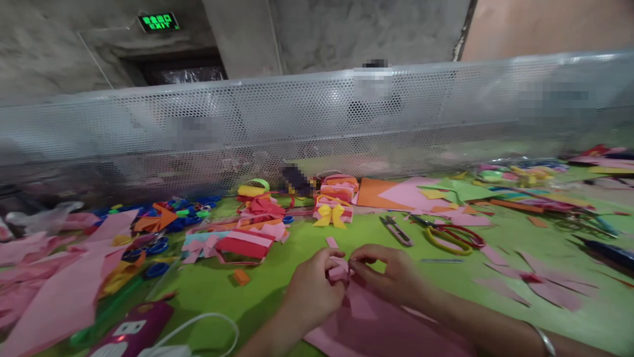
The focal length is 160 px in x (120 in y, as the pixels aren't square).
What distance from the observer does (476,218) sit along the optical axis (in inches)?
16.82

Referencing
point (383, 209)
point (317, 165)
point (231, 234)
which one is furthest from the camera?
point (317, 165)

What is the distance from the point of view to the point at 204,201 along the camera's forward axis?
636 millimetres

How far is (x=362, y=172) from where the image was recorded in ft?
2.55

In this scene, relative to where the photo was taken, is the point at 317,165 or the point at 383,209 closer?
the point at 383,209

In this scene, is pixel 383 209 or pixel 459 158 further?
pixel 459 158

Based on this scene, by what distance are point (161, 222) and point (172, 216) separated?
0.03m

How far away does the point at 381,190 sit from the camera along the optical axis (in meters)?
0.62

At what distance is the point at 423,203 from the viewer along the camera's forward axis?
513mm

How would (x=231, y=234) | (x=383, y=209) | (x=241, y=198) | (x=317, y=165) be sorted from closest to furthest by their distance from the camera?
(x=231, y=234) < (x=383, y=209) < (x=241, y=198) < (x=317, y=165)

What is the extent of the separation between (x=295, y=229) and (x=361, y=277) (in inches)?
9.12

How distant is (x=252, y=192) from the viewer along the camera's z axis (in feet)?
1.91

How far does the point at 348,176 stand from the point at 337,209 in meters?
0.24

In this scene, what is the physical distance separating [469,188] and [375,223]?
40.3cm

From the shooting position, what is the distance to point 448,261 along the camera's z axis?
31.6 centimetres

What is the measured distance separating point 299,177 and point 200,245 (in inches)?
15.58

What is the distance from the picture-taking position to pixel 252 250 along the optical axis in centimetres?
33.8

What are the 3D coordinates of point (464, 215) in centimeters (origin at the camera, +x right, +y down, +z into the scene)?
(38.4, 12.6, 44.0)

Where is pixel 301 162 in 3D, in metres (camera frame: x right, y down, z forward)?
(-0.073, -0.100, 0.736)

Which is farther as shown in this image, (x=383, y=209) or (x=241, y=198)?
(x=241, y=198)

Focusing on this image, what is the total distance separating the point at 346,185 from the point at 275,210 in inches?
10.73

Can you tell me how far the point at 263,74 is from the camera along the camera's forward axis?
146.5cm

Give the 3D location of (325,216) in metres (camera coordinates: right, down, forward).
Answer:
(0.022, 0.138, 0.445)
